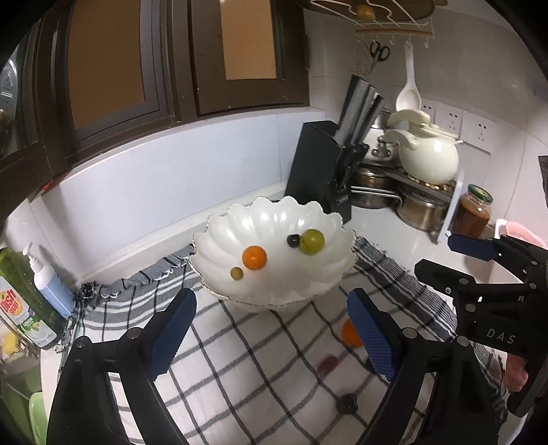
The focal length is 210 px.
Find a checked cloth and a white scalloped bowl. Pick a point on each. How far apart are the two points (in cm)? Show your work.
Checked cloth: at (242, 380), depth ≈ 22.3 cm
White scalloped bowl: at (294, 277), depth ≈ 36.0 cm
Offset in the image plane ≈ 13.8 cm
Depth offset = 36.0 - 22.3 = 13.7 cm
Total distance = √(offset in the image plane² + depth offset²) = √(13.8² + 13.7²) = 19.4 cm
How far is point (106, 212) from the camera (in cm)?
31.7
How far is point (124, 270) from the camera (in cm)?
36.9
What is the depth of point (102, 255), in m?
0.342
